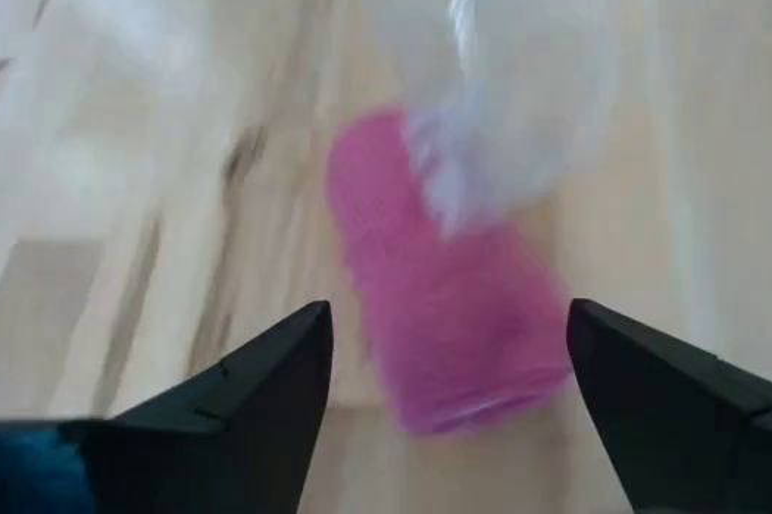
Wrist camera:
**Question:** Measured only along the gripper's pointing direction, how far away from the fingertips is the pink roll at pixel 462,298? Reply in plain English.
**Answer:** Along the gripper's pointing direction, the pink roll at pixel 462,298 lies ahead of the fingertips by 38 millimetres.

